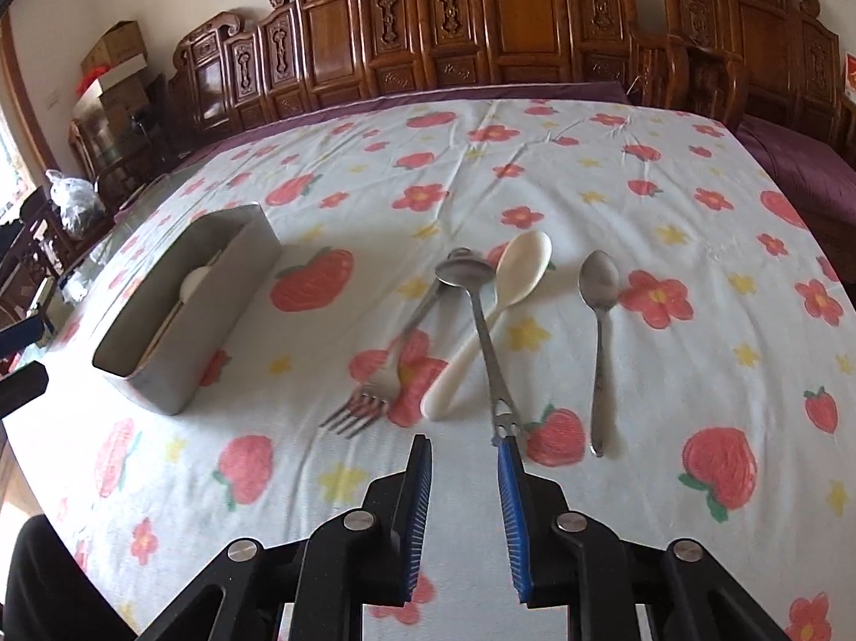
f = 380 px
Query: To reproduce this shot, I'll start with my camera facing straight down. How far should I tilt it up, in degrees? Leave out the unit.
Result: 44
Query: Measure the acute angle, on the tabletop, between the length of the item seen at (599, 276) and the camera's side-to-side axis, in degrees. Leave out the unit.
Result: 75
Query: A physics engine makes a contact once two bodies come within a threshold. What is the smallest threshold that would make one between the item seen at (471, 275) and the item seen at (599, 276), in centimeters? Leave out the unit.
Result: 3.8
